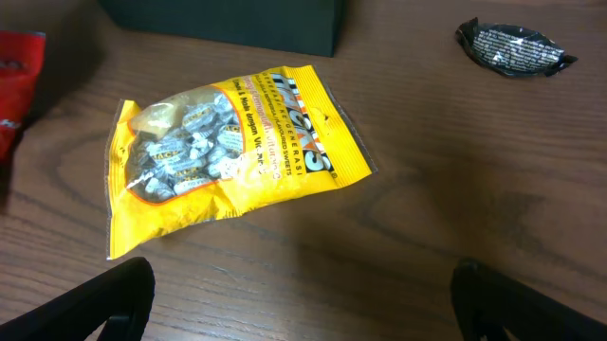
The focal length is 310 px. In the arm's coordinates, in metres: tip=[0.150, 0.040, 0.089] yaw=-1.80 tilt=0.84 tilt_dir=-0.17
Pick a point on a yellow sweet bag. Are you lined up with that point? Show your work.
Yellow sweet bag: at (245, 145)
Spot straight below the gripper: (311, 293)
Gap right in the picture ≈ -0.039 m
Gap up in the picture ≈ 0.083 m
Picture right, in the arm's axes = (cos(yaw), sin(yaw)) = (cos(-1.80), sin(-1.80)) = (-0.227, -0.974)
Picture up, in the arm's axes = (-sin(yaw), cos(yaw)) = (0.974, -0.227)
Move = gap right · picture right + gap up · picture up = -0.039 · (-0.227, -0.974) + 0.083 · (0.974, -0.227) = (0.090, 0.019) m
Goal = tip + move = (0.150, 0.040) + (0.090, 0.019) = (0.240, 0.059) m
Length of the move = √(0.090² + 0.019²) = 0.092 m
Lined up (within 0.02 m)? 0.092 ≥ 0.02, so no
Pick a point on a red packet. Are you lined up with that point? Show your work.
Red packet: at (22, 45)
Spot straight below the gripper: (311, 293)
Gap right in the picture ≈ -0.220 m
Gap up in the picture ≈ 0.174 m
Picture right, in the arm's axes = (cos(yaw), sin(yaw)) = (cos(-1.80), sin(-1.80)) = (-0.227, -0.974)
Picture up, in the arm's axes = (-sin(yaw), cos(yaw)) = (0.974, -0.227)
Move = gap right · picture right + gap up · picture up = -0.220 · (-0.227, -0.974) + 0.174 · (0.974, -0.227) = (0.219, 0.175) m
Goal = tip + move = (0.150, 0.040) + (0.219, 0.175) = (0.369, 0.215) m
Length of the move = √(0.219² + 0.175²) = 0.280 m
Lined up (within 0.02 m)? 0.280 ≥ 0.02, so no
